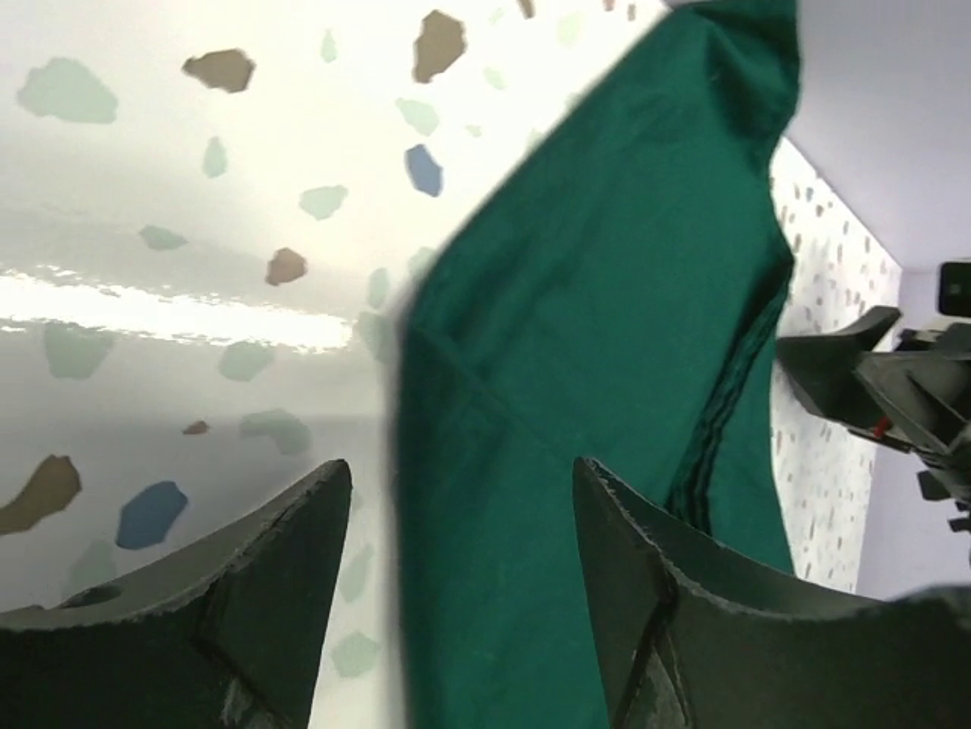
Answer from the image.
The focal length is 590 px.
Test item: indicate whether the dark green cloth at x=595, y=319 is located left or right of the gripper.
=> right
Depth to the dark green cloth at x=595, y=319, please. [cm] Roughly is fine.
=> about 24 cm
